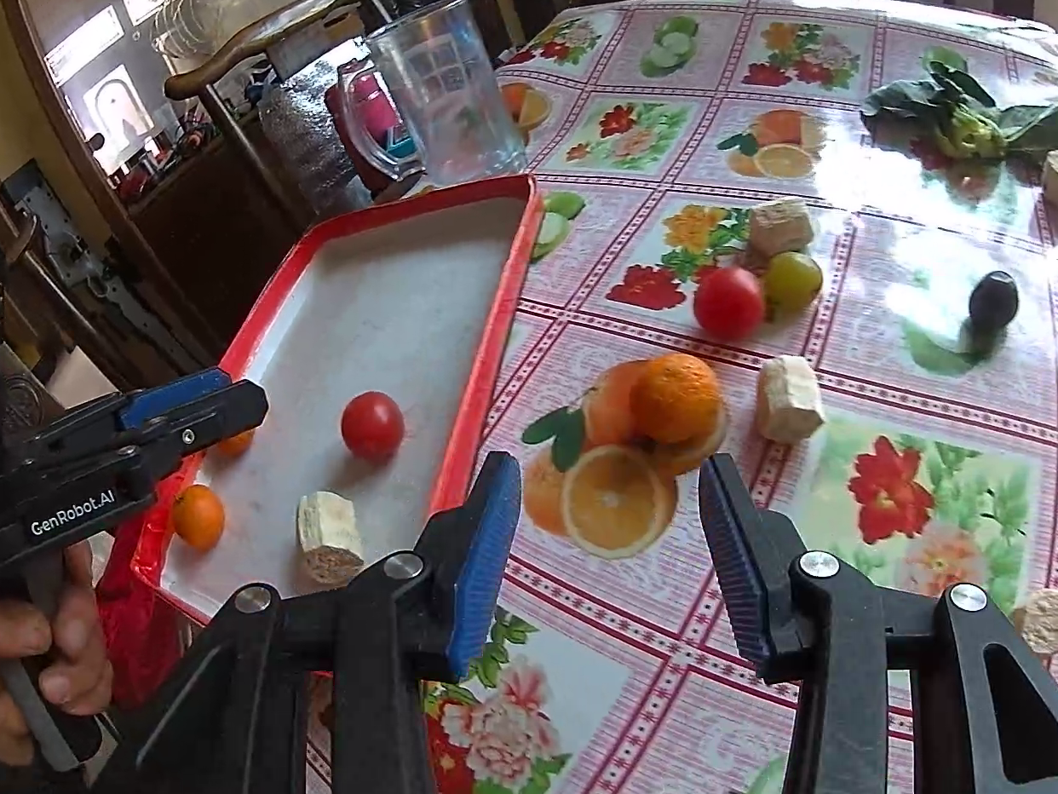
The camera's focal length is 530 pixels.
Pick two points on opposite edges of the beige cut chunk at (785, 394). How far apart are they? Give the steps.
Real size ≈ 3.2 cm
Opposite edges: (779, 357), (793, 443)
Apparent size = √((793 - 779)² + (443 - 357)²) = 87 px
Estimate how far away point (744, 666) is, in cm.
13.8
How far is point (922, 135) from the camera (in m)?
0.299
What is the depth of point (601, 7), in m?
0.492
